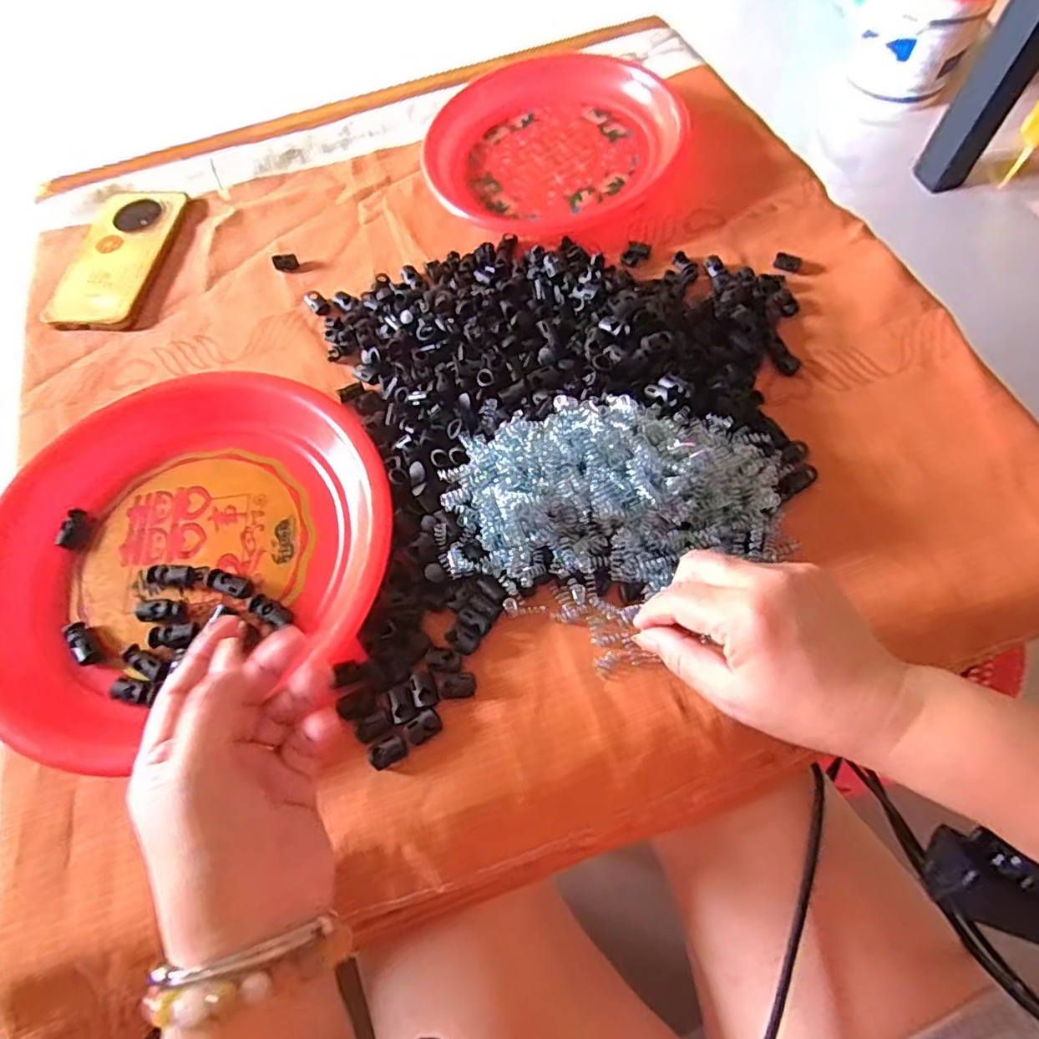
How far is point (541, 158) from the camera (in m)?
0.499
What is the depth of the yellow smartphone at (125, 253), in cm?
50.9
